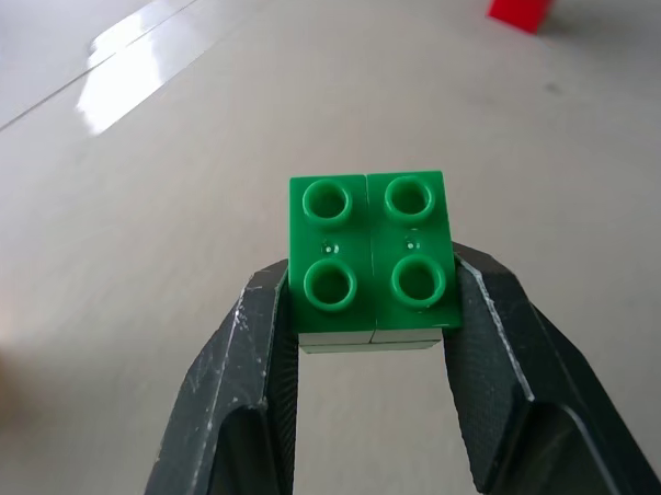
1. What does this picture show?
It shows a black two-fingered gripper holding a green studded toy block above a pale, smooth surface, with part of a red object at the top.
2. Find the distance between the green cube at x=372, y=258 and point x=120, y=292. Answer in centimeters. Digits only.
11.8
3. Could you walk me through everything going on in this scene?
Two black gripper fingers reach in from the bottom and hold a green studded toy block with a pale layer beneath it. Behind it is a smooth, pale surface with a bright reflection and a thin dark line at the upper left. Part of a red object shows at the top right, and there is a blurry brownish patch at the left edge.
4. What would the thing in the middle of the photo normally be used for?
It's a toy building block, normally used for snapping together with others to build things.
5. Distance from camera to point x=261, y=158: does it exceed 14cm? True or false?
True
